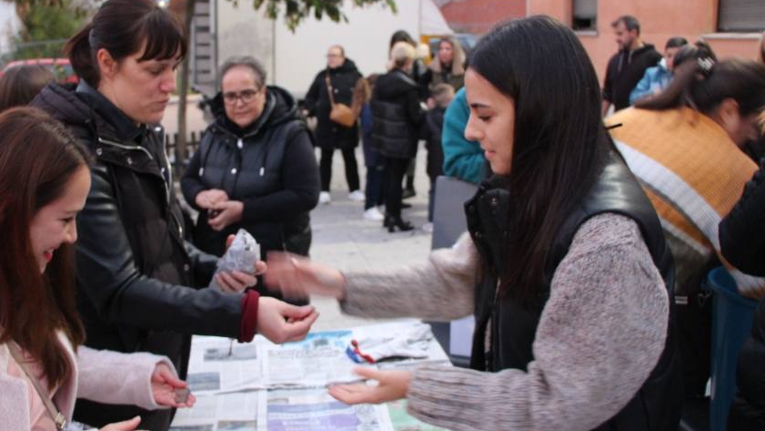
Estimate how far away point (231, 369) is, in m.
3.064
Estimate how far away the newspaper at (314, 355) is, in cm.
308.8
